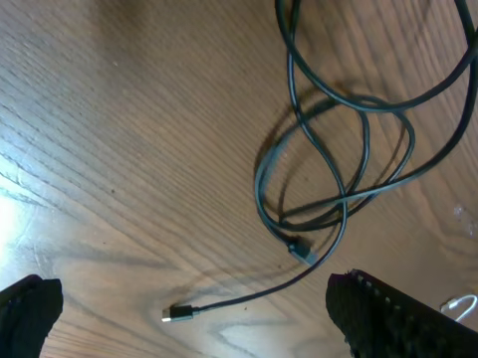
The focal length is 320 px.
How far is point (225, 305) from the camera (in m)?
0.312
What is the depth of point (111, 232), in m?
0.232
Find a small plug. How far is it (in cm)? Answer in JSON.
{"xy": [178, 312], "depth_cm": 28.8}
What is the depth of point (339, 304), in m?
0.092
